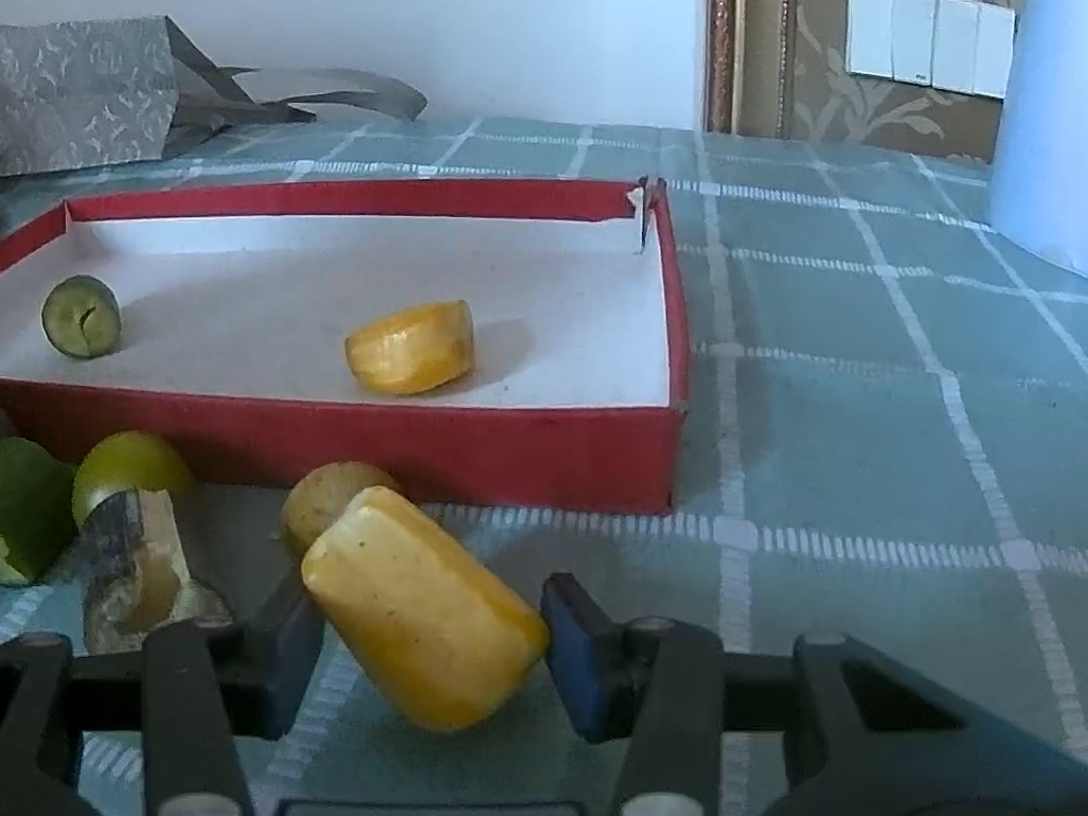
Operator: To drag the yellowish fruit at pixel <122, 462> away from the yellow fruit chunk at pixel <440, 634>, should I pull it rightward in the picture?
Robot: no
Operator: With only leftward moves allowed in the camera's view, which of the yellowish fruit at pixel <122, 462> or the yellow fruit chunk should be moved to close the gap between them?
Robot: the yellow fruit chunk
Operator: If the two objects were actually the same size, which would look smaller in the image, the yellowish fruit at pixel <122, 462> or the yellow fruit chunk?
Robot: the yellowish fruit
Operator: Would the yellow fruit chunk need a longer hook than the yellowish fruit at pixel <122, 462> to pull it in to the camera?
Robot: no
